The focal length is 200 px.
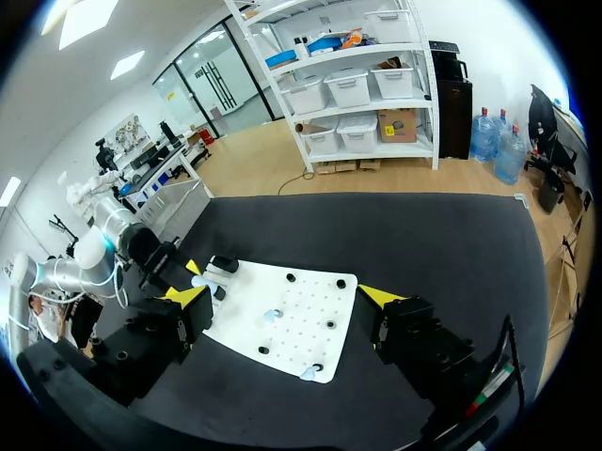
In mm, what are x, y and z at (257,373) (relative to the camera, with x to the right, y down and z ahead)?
(-45, 218, 216)

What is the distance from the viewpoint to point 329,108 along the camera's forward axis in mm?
1261

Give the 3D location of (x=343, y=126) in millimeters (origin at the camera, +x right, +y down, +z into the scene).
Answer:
(434, -741, 1423)

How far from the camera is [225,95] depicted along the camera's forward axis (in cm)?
327.7

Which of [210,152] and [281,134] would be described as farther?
[210,152]

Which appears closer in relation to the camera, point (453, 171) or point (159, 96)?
point (453, 171)

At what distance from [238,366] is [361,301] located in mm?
255

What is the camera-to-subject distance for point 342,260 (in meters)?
0.298

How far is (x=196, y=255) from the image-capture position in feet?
1.463

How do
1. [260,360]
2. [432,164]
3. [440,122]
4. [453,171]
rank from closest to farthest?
1. [260,360]
2. [440,122]
3. [453,171]
4. [432,164]

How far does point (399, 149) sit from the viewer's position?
1342 mm

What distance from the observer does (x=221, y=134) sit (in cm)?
412.3

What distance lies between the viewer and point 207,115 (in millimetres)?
3740

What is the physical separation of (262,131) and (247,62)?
4.486ft

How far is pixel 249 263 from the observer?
1.177 ft

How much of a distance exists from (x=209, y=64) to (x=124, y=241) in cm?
410.4

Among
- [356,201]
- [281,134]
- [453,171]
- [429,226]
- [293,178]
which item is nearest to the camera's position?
[429,226]

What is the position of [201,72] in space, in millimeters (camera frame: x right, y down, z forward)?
(-1756, -2948, 2900)

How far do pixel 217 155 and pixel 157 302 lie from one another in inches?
143.86

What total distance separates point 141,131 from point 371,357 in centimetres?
503.9

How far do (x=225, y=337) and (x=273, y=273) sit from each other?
0.137 m

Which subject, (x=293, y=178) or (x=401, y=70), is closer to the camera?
(x=401, y=70)

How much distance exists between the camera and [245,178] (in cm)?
227.2
